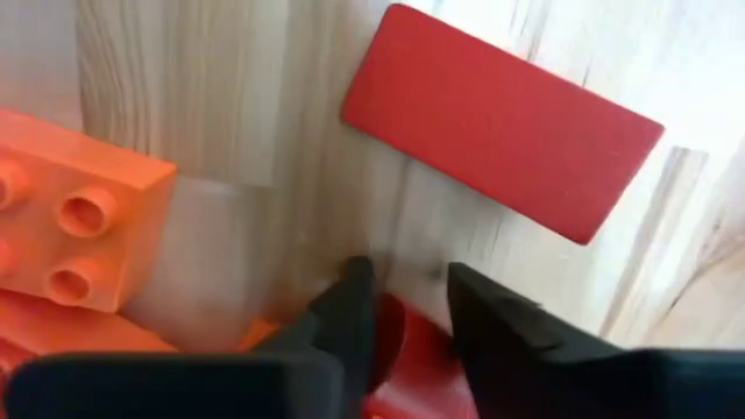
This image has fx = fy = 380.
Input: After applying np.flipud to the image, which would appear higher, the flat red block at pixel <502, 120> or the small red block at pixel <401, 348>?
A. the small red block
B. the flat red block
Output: A
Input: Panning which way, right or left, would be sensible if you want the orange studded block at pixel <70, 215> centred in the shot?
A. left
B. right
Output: A
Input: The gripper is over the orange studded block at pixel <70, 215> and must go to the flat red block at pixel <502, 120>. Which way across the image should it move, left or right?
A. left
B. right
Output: B
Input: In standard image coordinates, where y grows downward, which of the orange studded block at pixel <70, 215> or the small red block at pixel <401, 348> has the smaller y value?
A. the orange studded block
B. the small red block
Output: A
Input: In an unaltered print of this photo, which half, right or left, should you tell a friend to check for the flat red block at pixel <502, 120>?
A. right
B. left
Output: A
